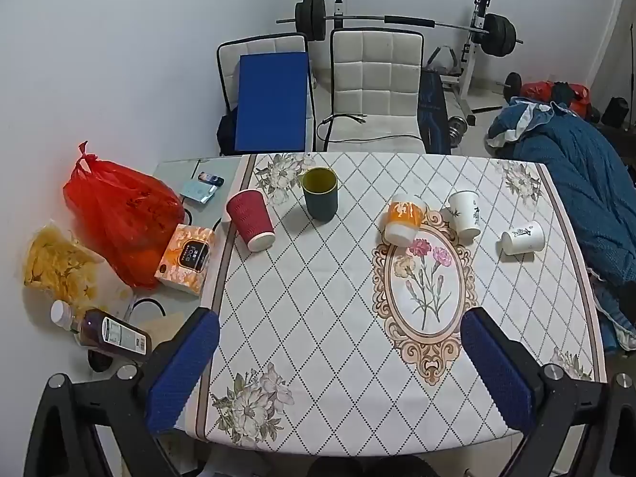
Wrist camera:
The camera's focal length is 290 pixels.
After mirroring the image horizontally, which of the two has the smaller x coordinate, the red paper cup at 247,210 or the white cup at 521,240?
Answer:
The white cup
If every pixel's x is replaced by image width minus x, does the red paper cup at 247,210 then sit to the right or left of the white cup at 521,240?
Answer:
Right
